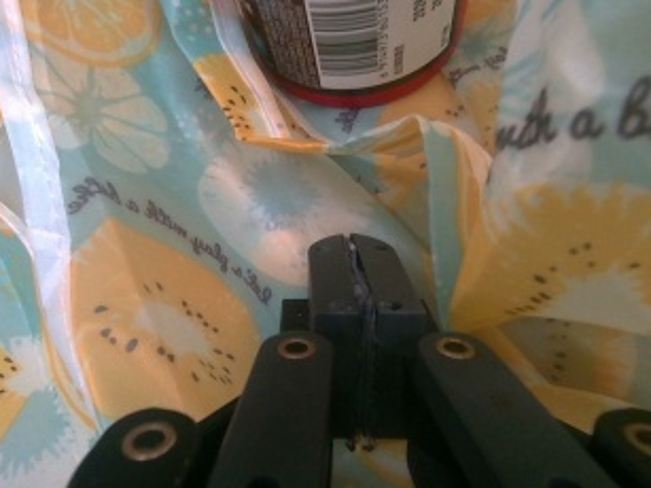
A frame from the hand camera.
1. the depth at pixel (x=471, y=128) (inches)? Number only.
5
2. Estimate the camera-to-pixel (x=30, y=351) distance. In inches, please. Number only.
5
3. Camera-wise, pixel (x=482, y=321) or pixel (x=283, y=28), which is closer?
pixel (x=482, y=321)
